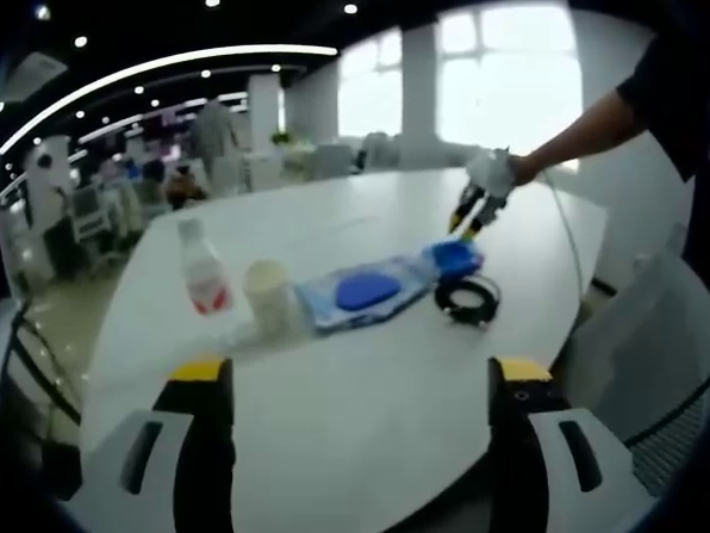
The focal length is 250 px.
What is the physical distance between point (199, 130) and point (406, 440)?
2.880 metres

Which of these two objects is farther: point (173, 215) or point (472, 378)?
point (173, 215)

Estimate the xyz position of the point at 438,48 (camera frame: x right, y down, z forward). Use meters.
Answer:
(1.011, -2.602, 2.066)

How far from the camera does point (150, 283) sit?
16.36 inches

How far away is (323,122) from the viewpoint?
4.628 metres

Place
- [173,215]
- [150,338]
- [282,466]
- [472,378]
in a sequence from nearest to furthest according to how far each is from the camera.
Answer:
[282,466] < [472,378] < [150,338] < [173,215]

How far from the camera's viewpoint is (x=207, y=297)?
0.256m

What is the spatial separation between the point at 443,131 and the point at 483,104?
64.6 cm

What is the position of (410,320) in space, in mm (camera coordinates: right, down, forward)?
(79, 77, 353)

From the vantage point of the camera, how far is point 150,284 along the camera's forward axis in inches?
16.26

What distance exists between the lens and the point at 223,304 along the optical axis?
0.272 m

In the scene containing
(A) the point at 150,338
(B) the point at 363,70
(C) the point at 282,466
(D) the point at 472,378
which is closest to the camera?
(C) the point at 282,466

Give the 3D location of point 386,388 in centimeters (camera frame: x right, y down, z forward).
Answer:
(3.5, 13.5, 25.6)

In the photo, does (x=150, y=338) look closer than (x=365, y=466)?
No

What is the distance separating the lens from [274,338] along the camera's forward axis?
321 millimetres

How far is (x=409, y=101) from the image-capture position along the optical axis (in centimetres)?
277.7

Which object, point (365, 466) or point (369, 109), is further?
point (369, 109)

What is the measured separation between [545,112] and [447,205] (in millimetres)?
1966

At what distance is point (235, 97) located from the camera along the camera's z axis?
14.372 ft

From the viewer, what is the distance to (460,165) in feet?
8.421

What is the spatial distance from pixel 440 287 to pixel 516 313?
14.0 cm

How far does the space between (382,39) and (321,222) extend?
12.838ft

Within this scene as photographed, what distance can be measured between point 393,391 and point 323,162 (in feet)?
5.526
